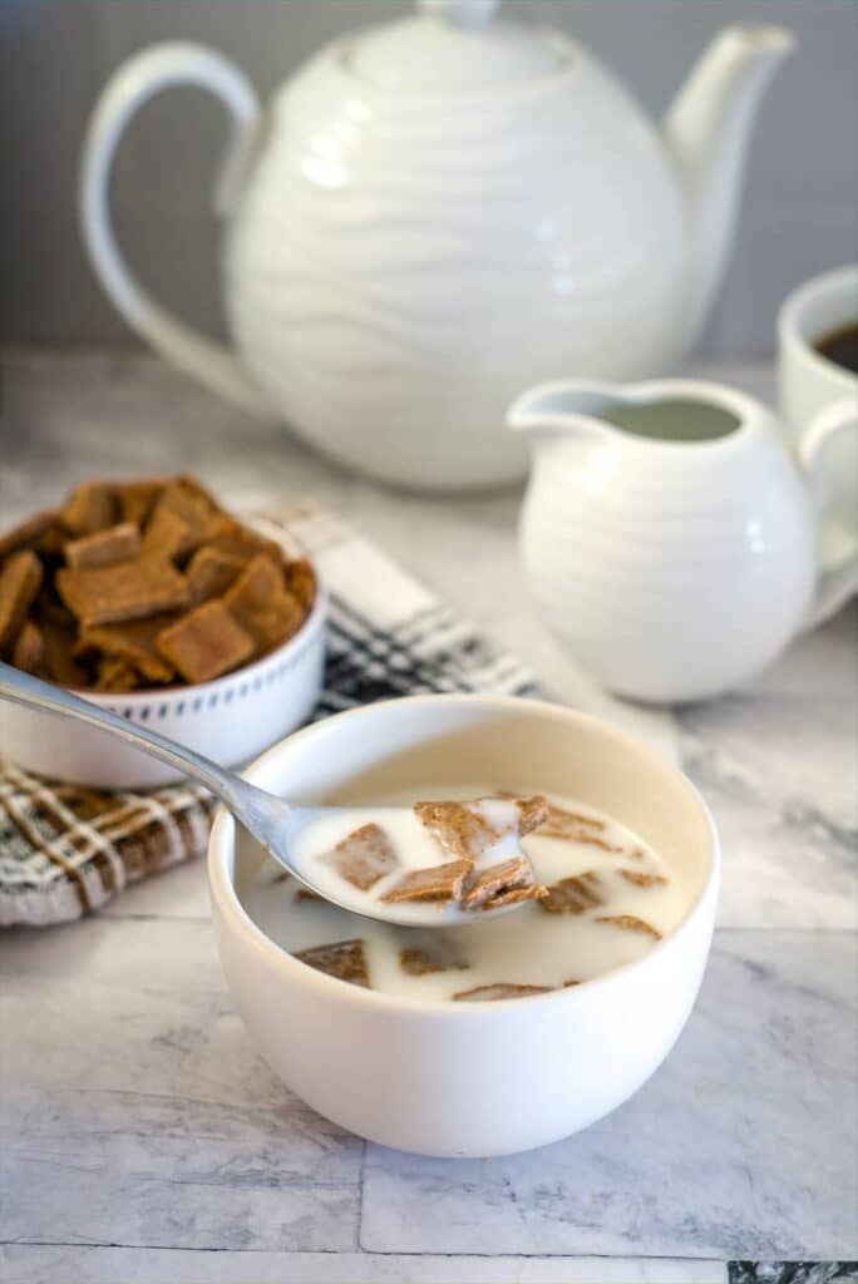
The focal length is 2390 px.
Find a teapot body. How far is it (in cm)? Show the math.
Pixel: (448, 261)
Opposite edges: (232, 334), (676, 183)
Size in the image = sqrt((676 - 232)**2 + (334 - 183)**2) = 469 px
True size ~ 15.4 cm
Depth = focal length * true size / size in the image = 2390 * 15.4 / 469 = 78.5 cm
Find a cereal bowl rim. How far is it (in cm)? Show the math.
Pixel: (419, 1005)
Opposite edges: (211, 893), (719, 843)
Size in the image = sqrt((719 - 211)**2 + (893 - 843)**2) = 510 px
True size ~ 11.6 cm
Depth = focal length * true size / size in the image = 2390 * 11.6 / 510 = 54.4 cm
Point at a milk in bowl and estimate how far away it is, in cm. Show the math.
Pixel: (501, 952)
Opposite edges: (266, 932), (694, 890)
Size in the image = sqrt((694 - 266)**2 + (932 - 890)**2) = 430 px
True size ~ 10.4 cm
Depth = focal length * true size / size in the image = 2390 * 10.4 / 430 = 57.8 cm
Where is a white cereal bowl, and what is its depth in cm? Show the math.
Pixel: (471, 1043)
Opposite edges: (378, 1139), (571, 711)
Size in the image = sqrt((571 - 378)**2 + (1139 - 711)**2) = 470 px
True size ~ 10.6 cm
Depth = focal length * true size / size in the image = 2390 * 10.6 / 470 = 53.9 cm
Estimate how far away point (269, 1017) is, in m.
0.540
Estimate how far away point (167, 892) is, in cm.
65.3
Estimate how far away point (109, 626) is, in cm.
67.8
